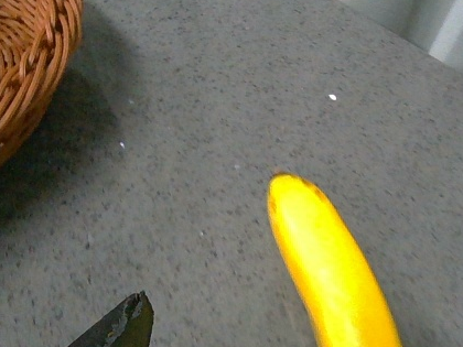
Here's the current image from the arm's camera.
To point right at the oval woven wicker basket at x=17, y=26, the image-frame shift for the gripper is up.
